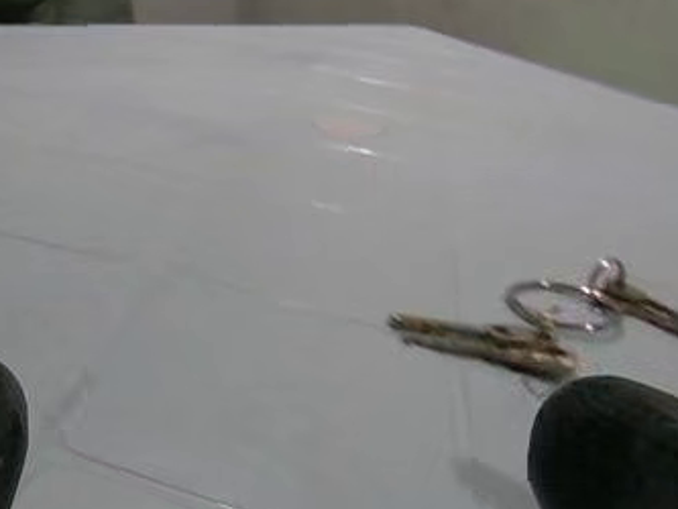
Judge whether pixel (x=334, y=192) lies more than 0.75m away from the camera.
No
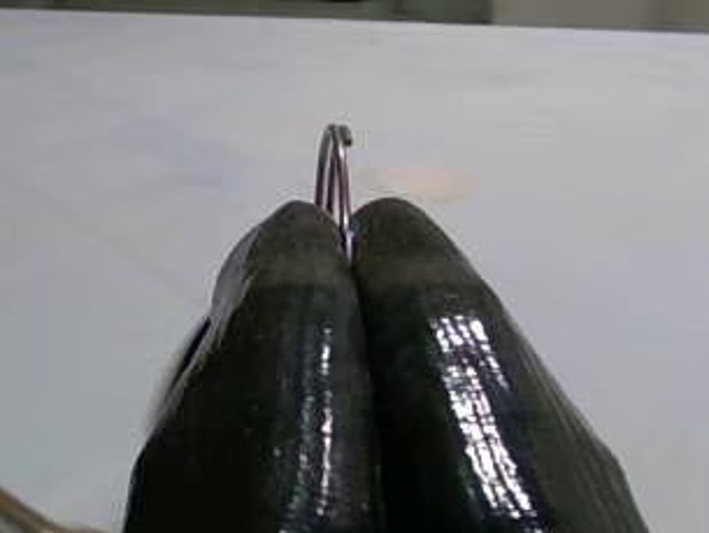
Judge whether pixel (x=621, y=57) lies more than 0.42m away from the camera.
Yes
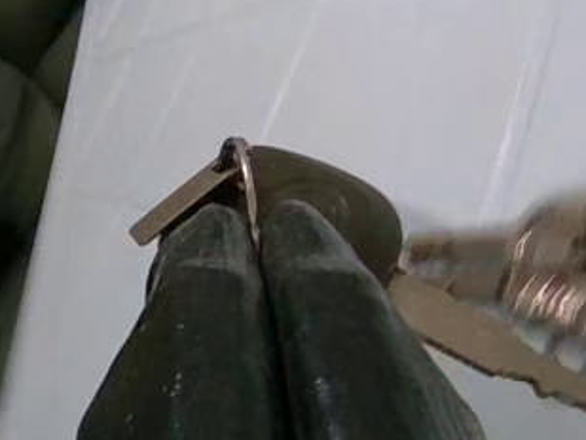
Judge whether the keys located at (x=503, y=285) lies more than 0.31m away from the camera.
No
